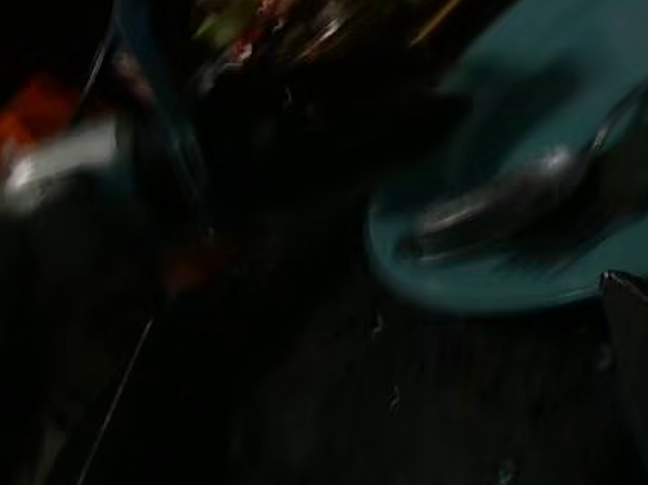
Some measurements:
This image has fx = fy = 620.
<question>Which of these two is further from the camera: point <194, 180>, point <490, 296>? Tell me briefly.</question>
<answer>Point <194, 180> is the farther one.</answer>
<question>What depth does the camera see point <426, 22> at? (Unit: cm) Tell me briefly.</question>
<answer>Estimated at 43.5 cm.</answer>
<question>How far does point <427, 28> lie from the point of view of this shot? (Unit: cm) Tell me briefly.</question>
<answer>I'd say 43.0 cm.</answer>
